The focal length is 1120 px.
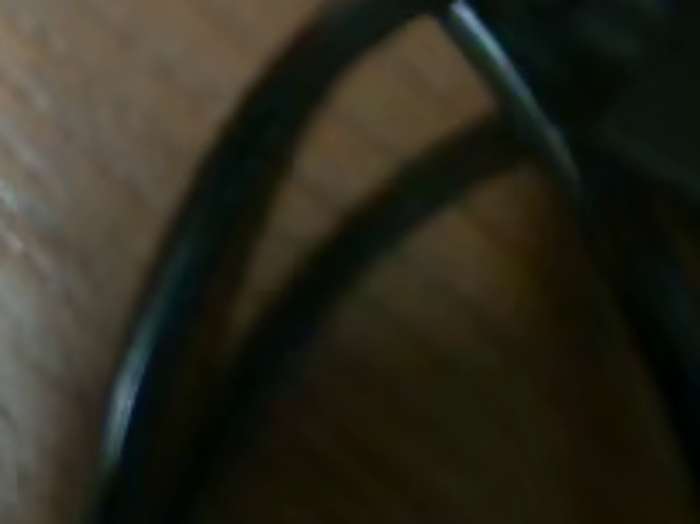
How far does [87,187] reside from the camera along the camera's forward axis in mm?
88

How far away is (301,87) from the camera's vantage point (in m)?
0.089

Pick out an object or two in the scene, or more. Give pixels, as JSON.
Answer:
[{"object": "black cable strand", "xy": [160, 394]}]

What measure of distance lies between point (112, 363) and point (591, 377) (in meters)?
0.039

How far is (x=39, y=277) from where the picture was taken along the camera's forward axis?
8.8cm

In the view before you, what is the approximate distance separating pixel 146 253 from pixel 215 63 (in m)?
0.016

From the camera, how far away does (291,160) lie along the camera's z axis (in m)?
0.090

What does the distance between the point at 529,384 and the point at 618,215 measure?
1.5cm

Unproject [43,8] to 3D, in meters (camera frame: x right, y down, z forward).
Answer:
(-0.024, -0.020, 0.086)

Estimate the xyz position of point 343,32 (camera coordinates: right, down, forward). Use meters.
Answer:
(-0.001, -0.017, 0.089)

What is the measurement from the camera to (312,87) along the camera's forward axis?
9.0 centimetres

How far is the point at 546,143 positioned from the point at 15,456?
0.159ft

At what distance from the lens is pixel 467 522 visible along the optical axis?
0.097m

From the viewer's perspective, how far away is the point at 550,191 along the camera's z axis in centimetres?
9.4

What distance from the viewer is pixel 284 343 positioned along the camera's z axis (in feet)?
0.301
